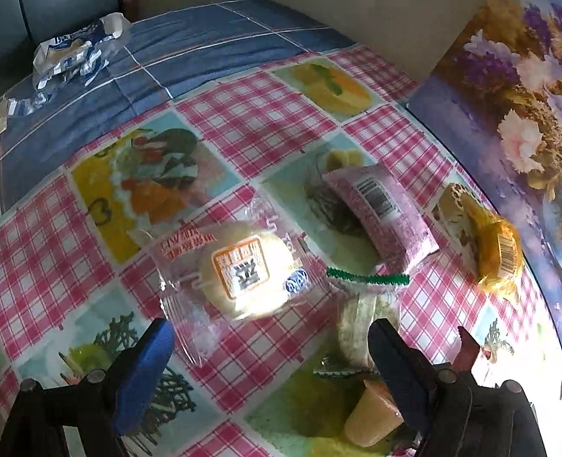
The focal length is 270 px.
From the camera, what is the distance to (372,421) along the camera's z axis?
125mm

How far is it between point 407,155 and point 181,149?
0.241 meters

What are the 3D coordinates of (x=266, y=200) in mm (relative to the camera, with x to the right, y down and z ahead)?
(-11, -22, 207)

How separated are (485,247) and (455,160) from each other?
14.4 centimetres

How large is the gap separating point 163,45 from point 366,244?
0.371m

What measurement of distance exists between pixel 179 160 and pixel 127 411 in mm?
193

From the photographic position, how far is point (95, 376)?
2.42 inches

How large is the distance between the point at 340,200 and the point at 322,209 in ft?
0.069

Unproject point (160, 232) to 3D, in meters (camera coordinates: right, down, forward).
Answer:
(-0.086, 0.002, 0.178)

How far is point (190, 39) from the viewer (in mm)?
303

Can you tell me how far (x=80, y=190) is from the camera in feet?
0.581

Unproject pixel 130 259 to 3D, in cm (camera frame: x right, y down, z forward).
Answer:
(-10.6, 2.1, 16.5)

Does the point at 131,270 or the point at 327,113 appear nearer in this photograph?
the point at 131,270

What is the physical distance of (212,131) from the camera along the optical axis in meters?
0.228

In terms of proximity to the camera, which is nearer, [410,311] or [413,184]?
[410,311]

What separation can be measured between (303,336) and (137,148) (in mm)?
207

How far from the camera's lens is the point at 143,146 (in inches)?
8.15

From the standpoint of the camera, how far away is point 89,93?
0.740 ft

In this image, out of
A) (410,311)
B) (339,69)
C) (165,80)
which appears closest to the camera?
(410,311)

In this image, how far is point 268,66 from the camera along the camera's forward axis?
0.294 metres

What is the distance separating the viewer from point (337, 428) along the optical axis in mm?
144

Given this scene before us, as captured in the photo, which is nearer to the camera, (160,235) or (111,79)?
(160,235)

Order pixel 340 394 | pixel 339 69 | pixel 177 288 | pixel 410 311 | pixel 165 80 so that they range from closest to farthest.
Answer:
1. pixel 177 288
2. pixel 340 394
3. pixel 410 311
4. pixel 165 80
5. pixel 339 69
